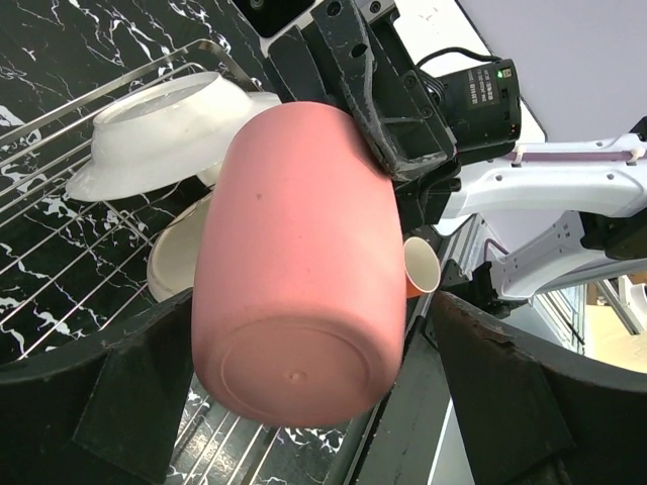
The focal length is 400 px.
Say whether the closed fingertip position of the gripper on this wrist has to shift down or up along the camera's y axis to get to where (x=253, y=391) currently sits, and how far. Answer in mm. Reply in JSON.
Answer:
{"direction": "down", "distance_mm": 19}

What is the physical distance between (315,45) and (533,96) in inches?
27.88

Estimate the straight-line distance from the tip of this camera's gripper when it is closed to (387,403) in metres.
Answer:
0.480

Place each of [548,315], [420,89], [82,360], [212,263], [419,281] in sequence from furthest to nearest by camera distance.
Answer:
[548,315] > [419,281] > [420,89] > [212,263] > [82,360]

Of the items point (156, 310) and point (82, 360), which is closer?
point (82, 360)

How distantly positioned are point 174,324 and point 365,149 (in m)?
0.085

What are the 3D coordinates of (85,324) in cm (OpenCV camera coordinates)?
(-22.6, 7.4, 36.9)

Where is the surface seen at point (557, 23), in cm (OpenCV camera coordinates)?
(39.6, -37.9, 66.4)

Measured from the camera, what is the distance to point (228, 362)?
0.097 metres

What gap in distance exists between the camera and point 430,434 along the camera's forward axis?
60.2 cm

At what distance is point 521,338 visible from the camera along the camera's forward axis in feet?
0.316

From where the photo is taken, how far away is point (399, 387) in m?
0.597

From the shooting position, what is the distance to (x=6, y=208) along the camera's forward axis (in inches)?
14.10

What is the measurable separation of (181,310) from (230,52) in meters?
0.588

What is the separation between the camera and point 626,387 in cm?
6.0

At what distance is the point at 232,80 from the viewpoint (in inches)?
23.12

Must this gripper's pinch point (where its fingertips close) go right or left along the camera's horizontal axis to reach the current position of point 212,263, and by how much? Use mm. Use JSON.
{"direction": "left", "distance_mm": 27}

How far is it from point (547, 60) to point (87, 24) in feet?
2.390

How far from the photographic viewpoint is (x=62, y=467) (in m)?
0.069

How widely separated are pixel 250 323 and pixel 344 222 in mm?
36

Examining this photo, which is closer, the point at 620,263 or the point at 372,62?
the point at 372,62

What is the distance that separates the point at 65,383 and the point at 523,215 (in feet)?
3.227

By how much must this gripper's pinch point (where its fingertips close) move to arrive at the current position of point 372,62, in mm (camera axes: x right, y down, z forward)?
(23, -103, 29)

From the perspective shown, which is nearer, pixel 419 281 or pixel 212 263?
pixel 212 263

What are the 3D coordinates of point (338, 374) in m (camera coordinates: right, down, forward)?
(0.003, 0.033, 0.101)

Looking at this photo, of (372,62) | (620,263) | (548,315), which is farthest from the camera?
(548,315)

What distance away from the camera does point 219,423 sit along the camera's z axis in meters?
0.416
